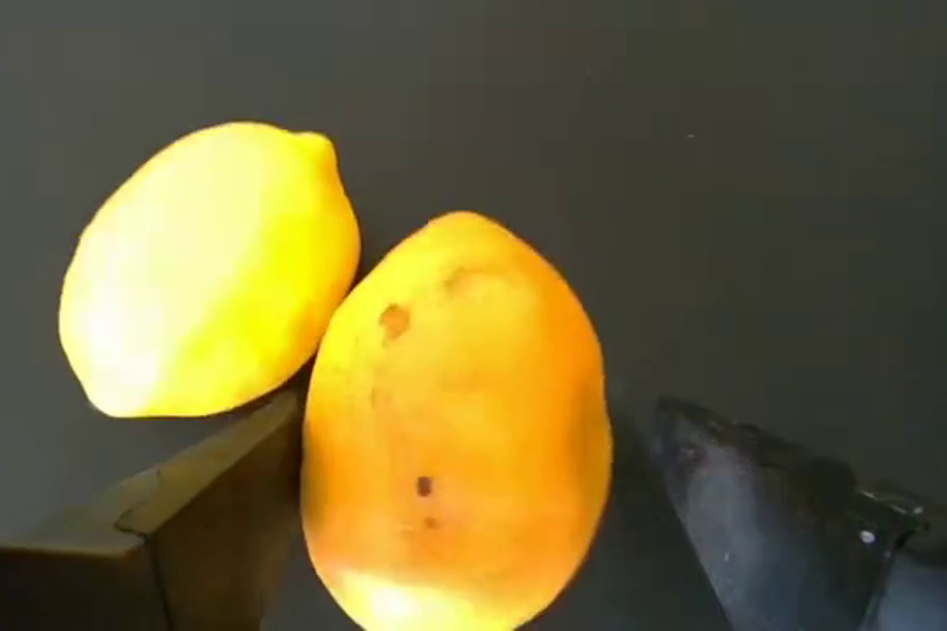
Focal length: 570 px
Query: Which do the jaws come closer to, the orange fruit at (x=455, y=421) or the lemon at (x=209, y=263)?
1. the orange fruit
2. the lemon
Result: 1
